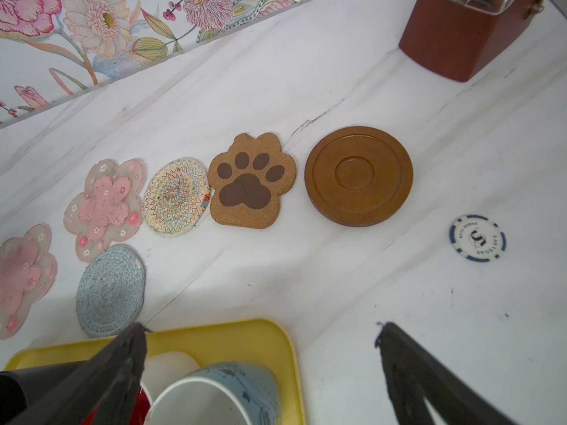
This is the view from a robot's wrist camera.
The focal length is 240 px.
Prompt: Verify: point column 292, row 335 has smaller depth from the camera than point column 47, row 164. Write 1 for yes and 0 for no.
Response: 1

Prompt: Can you tell if the dark wooden round at column 358, row 176 is more than 120 millimeters away from the camera? Write 1 for yes and 0 for no.
Response: 1

Prompt: I want to know how far point column 33, row 26 is from the camera. Roughly is fine. Answer in a sentence.
Response: Point column 33, row 26 lies at roughly 360 millimeters from the camera.

Prompt: Is the camera more than 400 millimeters away from point column 375, row 120? Write 1 for yes and 0 for no.
Response: 0

Prompt: Tell me how much more distant point column 224, row 129 is than point column 264, row 328. Roughly is fine. Answer in a sentence.
Response: How much farther point column 224, row 129 is than point column 264, row 328 from the camera: 91 millimeters.

Prompt: Give an estimate of the distance between point column 47, row 164 and the dark wooden round at column 358, row 176. Roughly is fine. Answer in a sentence.
Response: Taking depth into account, point column 47, row 164 and the dark wooden round at column 358, row 176 are 539 millimeters apart.

Prompt: Where along the depth axis is point column 451, row 71, counting from the camera? Roughly is fine. Answer in a sentence.
Response: Point column 451, row 71 appears at a camera distance of 277 millimeters.

